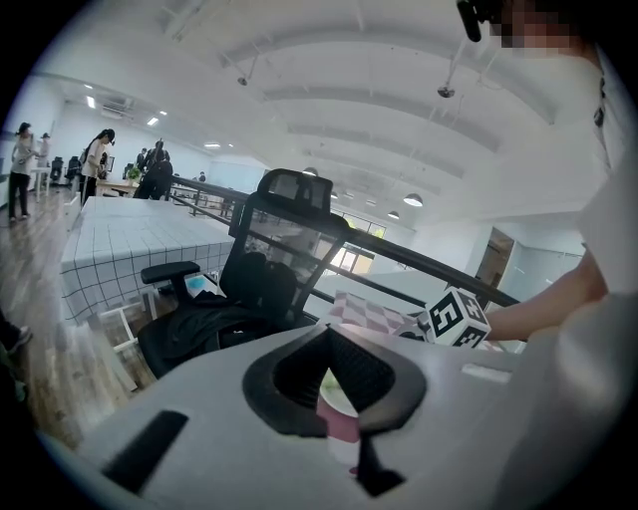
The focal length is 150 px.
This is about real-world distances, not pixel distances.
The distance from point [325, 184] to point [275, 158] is 522.0 centimetres.
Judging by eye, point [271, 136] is 391.7 centimetres from the camera.
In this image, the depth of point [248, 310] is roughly 51.0 centimetres.
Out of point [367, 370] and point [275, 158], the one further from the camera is point [275, 158].
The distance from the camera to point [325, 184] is 59.0 centimetres.
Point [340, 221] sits 61.3 centimetres from the camera.
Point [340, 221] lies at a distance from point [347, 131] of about 435.3 centimetres.
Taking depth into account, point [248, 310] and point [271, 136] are 534.5 centimetres apart.
